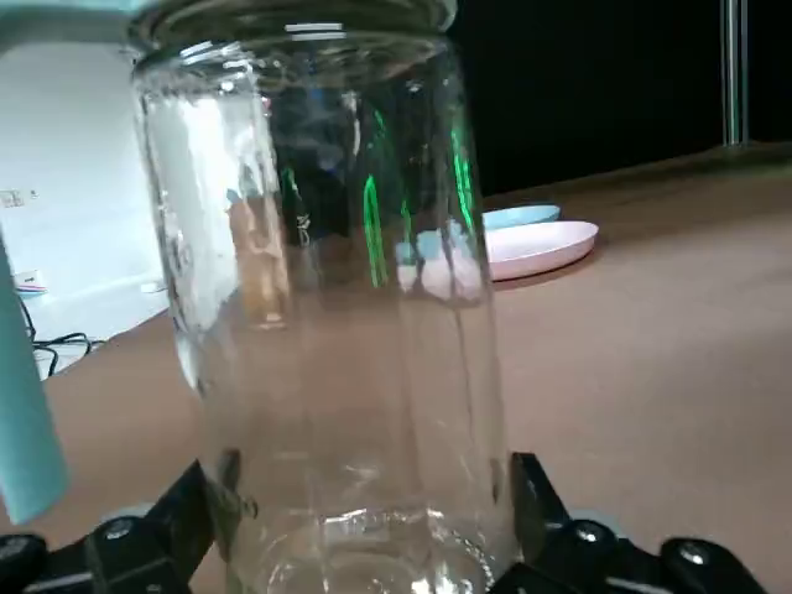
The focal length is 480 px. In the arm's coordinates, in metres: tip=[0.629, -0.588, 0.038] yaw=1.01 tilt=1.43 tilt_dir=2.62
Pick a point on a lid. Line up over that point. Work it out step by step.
Lid: pixel (26, 408)
Spot straight below the gripper: (399, 551)
Gap right in the image ≈ -0.073 m
Gap up in the image ≈ -0.033 m, after correcting for the viewing angle (in raw pixels, the point is above the landing spot)
Image right, in the arm's axes = (cos(yaw), sin(yaw)) = (cos(1.01), sin(1.01)) = (0.532, 0.847)
Image up, in the arm's axes = (-sin(yaw), cos(yaw)) = (-0.847, 0.532)
Move = gap right × image right + gap up × image up = -0.073 × (0.532, 0.847) + (-0.033) × (-0.847, 0.532) = (-0.011, -0.079) m
New position = tip + move = (0.629, -0.588) + (-0.011, -0.079) = (0.618, -0.667) m
Distance to move = √((-0.011)² + (-0.079)²) = 0.080 m
Lined up before the move (within 0.02 m)? 0.080 ≥ 0.02, so no
